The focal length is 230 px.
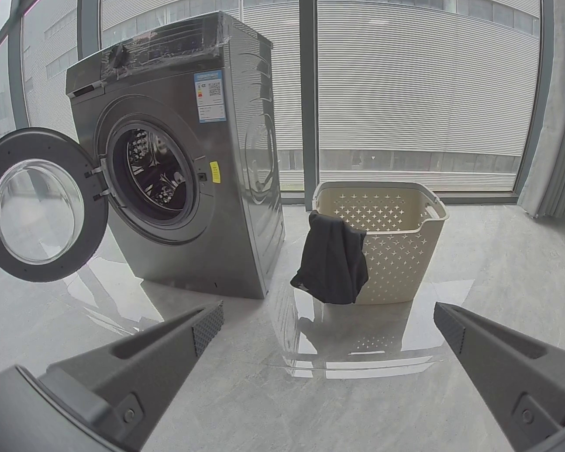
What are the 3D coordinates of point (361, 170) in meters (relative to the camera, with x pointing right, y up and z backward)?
(0.460, 0.320, -1.247)

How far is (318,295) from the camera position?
2.073 feet

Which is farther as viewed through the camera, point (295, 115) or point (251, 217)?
point (295, 115)

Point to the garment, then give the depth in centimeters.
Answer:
(332, 260), 56.3 centimeters

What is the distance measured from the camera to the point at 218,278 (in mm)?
767

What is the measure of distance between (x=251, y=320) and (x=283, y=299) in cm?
13.3

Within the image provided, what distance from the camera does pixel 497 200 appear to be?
1.093 meters

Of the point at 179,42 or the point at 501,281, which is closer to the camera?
the point at 179,42

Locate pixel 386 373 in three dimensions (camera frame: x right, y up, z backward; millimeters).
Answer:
(262, -412, -526)

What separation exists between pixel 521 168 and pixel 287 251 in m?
1.633

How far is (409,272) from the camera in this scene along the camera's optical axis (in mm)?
614

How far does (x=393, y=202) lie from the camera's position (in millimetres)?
738

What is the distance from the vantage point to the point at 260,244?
731 mm

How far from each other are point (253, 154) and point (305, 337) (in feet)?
1.843

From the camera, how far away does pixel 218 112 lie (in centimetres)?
45.1

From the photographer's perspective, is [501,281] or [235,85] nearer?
[235,85]

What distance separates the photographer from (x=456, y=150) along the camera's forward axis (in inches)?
41.52

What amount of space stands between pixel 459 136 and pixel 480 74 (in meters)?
0.393
